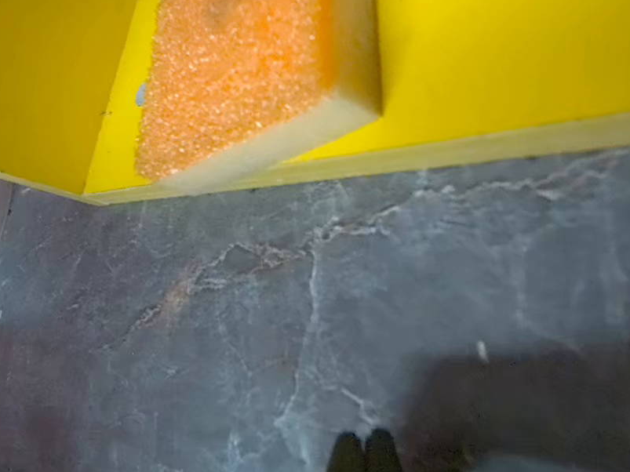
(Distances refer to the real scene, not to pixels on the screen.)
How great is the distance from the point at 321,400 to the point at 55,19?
0.17 metres

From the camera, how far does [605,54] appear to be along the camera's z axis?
0.08 metres

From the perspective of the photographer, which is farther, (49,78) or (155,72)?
(49,78)

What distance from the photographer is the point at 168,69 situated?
0.15 m

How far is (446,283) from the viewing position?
109 millimetres

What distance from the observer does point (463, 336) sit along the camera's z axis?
104 millimetres

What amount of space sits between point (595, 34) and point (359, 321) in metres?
0.07

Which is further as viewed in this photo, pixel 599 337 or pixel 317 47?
pixel 317 47

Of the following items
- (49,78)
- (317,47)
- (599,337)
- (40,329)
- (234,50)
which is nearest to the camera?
(599,337)

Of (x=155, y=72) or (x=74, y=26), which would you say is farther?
(x=74, y=26)

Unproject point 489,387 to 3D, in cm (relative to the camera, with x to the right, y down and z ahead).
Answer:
(3.2, 2.5, 9.8)

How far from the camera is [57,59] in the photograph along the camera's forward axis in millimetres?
209

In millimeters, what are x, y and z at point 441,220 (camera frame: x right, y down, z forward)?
(27, -4, 112)

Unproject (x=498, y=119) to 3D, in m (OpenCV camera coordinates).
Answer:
(0.034, -0.020, 0.094)

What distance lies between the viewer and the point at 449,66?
103mm

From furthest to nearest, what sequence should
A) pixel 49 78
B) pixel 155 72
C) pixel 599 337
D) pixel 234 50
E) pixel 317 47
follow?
1. pixel 49 78
2. pixel 155 72
3. pixel 234 50
4. pixel 317 47
5. pixel 599 337

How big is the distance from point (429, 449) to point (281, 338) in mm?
48

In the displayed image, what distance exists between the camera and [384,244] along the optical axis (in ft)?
0.40

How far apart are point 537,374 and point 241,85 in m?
0.09

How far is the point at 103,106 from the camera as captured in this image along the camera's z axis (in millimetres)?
223

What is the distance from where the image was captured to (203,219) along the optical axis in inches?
6.96

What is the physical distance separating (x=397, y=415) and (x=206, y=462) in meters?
0.06

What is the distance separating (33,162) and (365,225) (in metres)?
0.14
